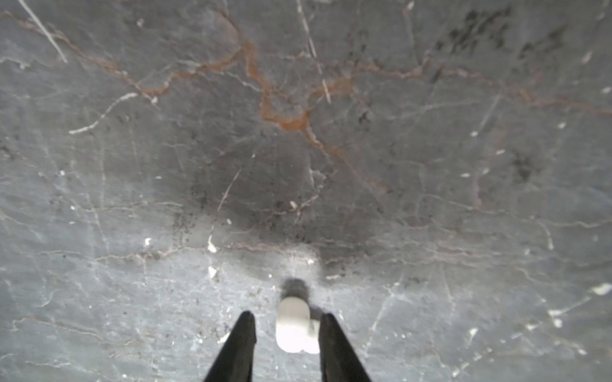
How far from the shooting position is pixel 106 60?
0.251 feet

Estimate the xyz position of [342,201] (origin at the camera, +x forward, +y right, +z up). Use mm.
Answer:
(94, 13, -3)

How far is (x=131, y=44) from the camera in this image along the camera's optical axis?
7.5 cm

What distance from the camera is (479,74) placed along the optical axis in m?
0.077

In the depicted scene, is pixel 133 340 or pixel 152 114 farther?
pixel 133 340

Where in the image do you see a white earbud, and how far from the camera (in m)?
[294,329], 0.103 m

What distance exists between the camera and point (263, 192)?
0.094 meters

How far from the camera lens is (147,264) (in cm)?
10.9

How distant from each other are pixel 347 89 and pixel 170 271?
0.339 ft

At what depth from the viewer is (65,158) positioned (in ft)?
0.296

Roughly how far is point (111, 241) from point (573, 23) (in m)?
0.174

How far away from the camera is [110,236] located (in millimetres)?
104

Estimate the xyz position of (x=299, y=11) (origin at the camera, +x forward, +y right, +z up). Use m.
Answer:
(0.071, -0.002, 0.049)

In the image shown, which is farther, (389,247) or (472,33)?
(389,247)

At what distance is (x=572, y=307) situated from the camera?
0.111 meters

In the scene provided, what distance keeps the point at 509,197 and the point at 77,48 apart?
15.4 cm

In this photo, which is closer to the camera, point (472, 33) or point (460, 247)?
point (472, 33)

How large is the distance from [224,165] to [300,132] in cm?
3.0
